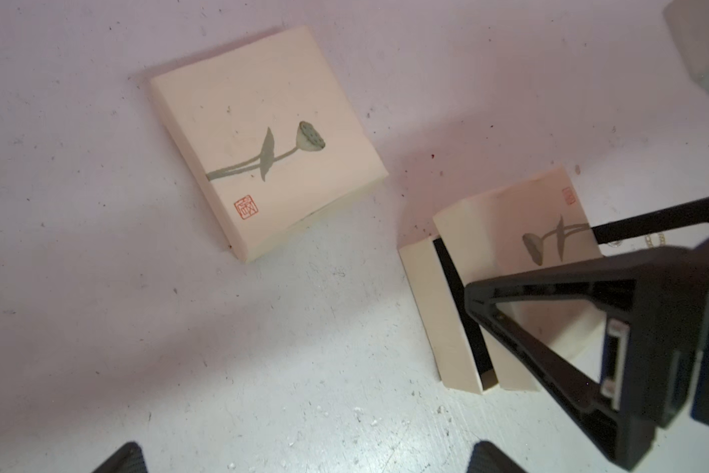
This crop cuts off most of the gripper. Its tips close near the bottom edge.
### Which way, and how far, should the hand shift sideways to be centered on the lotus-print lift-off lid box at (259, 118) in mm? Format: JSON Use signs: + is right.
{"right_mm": -22}

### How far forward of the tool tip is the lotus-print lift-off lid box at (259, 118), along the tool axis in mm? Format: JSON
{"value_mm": 114}

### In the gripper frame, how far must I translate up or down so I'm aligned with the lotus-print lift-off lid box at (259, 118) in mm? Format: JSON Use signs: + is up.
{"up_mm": 77}

